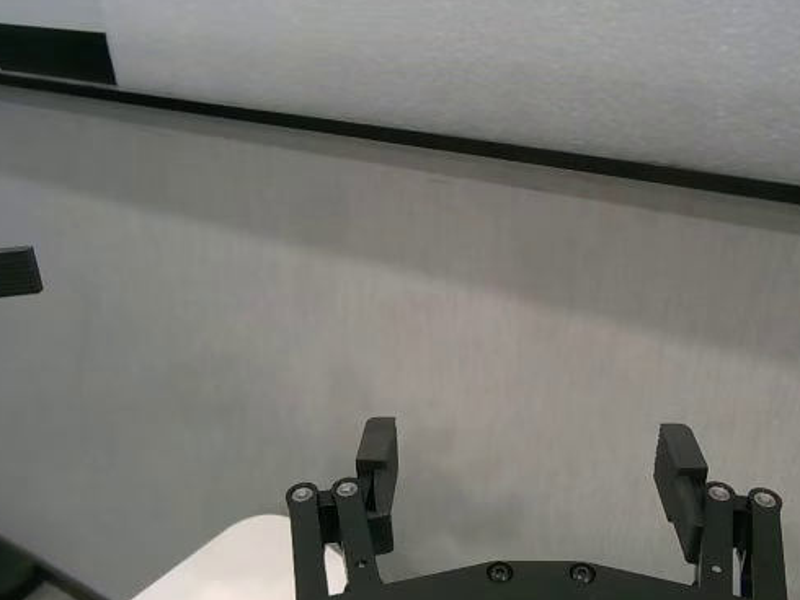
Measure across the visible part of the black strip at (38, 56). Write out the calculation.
True size ~ 5.0 cm
Edges: (36, 74), (42, 27)
Size in the image = sqrt((42 - 36)**2 + (74 - 27)**2) = 47 px
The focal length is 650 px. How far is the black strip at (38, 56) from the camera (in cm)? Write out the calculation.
Distance from the camera = focal length * true size / size in the image = 650 * 5.0 / 47 = 69.1 cm
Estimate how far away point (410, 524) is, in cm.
69.1
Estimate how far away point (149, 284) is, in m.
0.73
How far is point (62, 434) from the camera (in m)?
0.99
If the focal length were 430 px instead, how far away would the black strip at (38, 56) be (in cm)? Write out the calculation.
Distance from the camera = focal length * true size / size in the image = 430 * 5.0 / 47 = 45.7 cm
